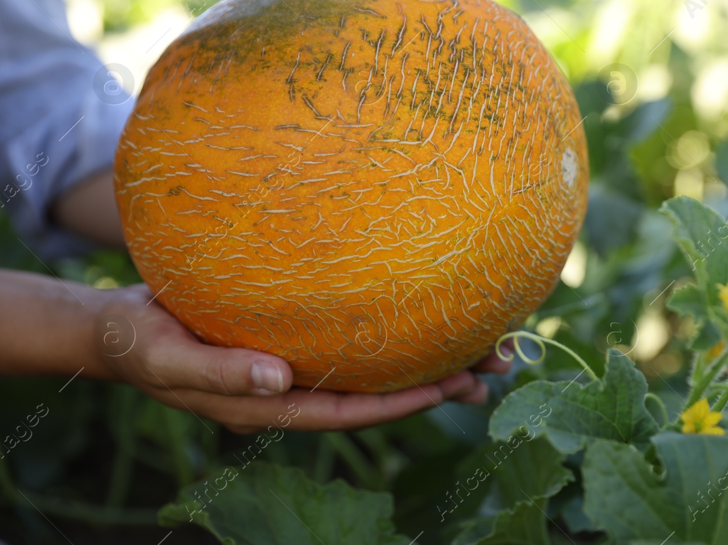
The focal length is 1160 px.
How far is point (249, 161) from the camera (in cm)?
50.2
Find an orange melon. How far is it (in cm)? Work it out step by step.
Pixel: (356, 174)
Edges: (114, 178), (585, 171)
Size in the image = sqrt((585 - 114)^2 + (178 - 171)^2) = 471 px
True size: about 20.9 cm
Distance from the camera = focal length * true size / size in the image = 1160 * 20.9 / 471 = 51.5 cm
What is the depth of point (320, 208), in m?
0.50
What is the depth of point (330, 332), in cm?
51.8
